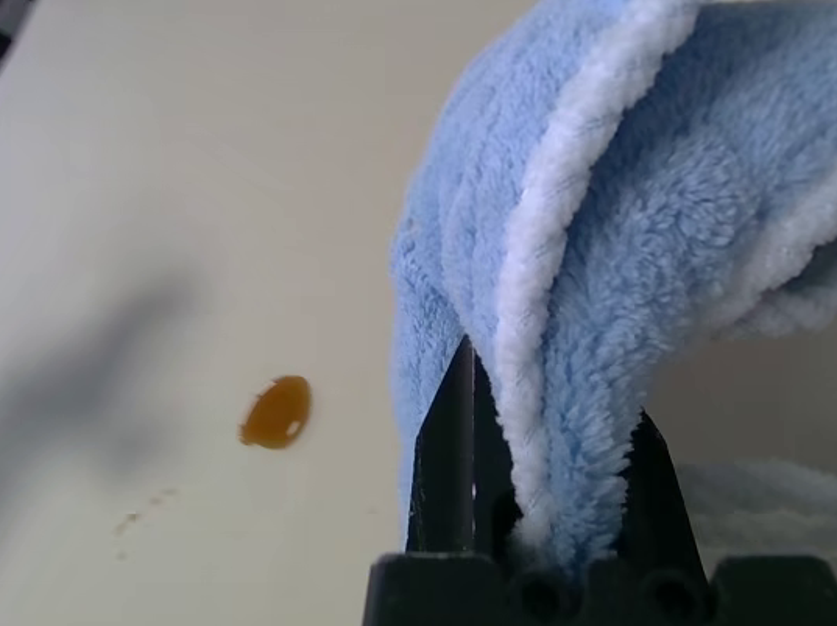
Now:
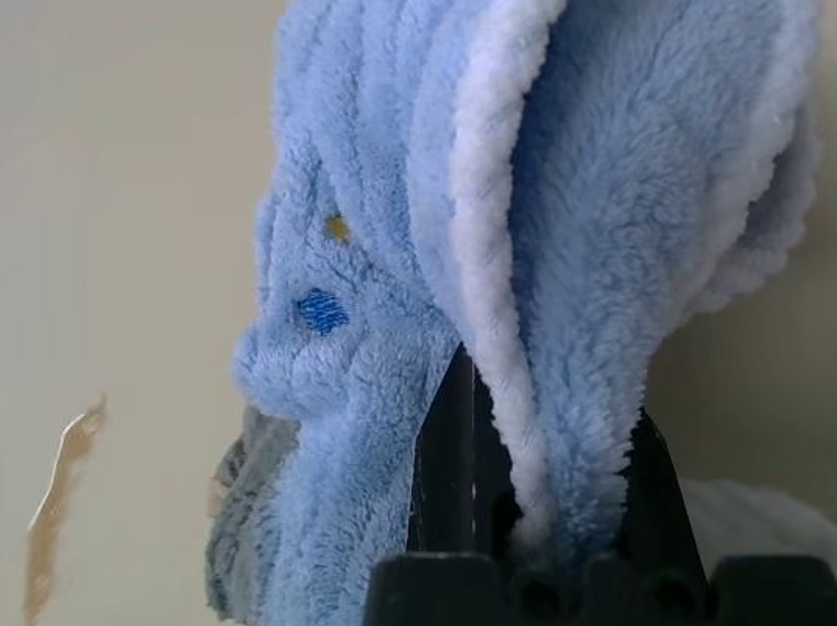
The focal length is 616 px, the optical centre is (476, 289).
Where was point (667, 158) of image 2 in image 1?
moved
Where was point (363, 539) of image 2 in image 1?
hidden
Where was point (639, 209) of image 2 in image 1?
moved
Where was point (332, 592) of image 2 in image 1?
hidden
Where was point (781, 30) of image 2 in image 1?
moved
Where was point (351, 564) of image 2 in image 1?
hidden
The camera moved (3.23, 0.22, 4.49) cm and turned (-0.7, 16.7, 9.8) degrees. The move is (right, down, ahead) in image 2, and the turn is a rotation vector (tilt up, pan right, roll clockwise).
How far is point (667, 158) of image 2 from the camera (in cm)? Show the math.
Same point in image 1: it moved, so can't triangulate
Depth ≈ 7.9 cm
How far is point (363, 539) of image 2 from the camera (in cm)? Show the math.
Same point in image 1: hidden, so can't triangulate
Depth ≈ 10.9 cm
